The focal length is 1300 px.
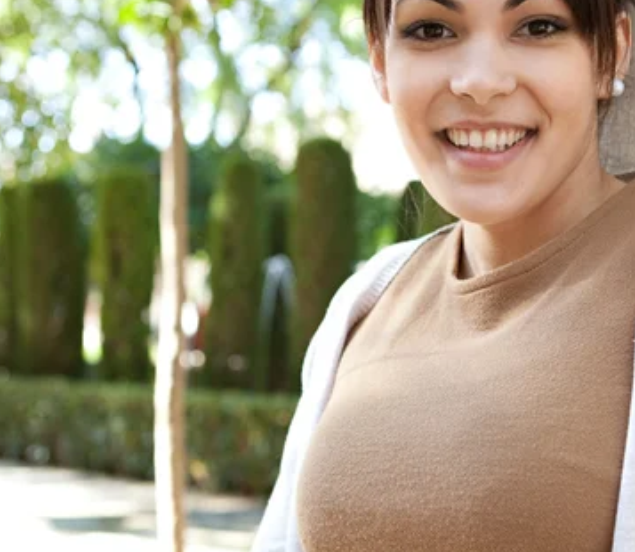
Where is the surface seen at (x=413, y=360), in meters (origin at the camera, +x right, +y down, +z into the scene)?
(0.12, 0.11, 1.68)

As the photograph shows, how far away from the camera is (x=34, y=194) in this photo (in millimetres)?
15947

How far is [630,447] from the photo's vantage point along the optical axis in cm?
138

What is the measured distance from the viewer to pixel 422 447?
5.06 ft

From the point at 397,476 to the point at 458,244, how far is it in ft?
1.30

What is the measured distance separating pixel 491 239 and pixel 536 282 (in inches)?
4.6

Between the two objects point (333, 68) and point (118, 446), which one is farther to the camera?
point (333, 68)

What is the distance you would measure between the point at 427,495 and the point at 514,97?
0.49 metres

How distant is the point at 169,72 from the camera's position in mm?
4953

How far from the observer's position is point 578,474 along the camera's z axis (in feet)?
4.65

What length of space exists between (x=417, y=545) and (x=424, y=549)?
0.4 inches

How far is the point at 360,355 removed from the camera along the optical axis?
184 cm

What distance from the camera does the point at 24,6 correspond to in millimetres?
14696

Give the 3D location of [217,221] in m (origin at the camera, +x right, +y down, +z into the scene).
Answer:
(-1.08, -0.59, 14.05)

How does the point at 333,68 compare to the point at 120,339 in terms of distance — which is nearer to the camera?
the point at 120,339

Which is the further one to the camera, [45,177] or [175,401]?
[45,177]

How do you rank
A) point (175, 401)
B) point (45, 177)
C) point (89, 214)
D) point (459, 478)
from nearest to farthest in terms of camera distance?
point (459, 478) → point (175, 401) → point (45, 177) → point (89, 214)

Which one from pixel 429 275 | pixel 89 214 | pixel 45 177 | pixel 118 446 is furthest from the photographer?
pixel 89 214

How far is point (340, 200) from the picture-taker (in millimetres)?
12924

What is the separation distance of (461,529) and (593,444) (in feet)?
0.57

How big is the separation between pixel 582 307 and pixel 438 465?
0.82 feet

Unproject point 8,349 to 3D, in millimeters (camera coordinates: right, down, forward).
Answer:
(-3958, 944, 16470)

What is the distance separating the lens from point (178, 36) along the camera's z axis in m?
4.75
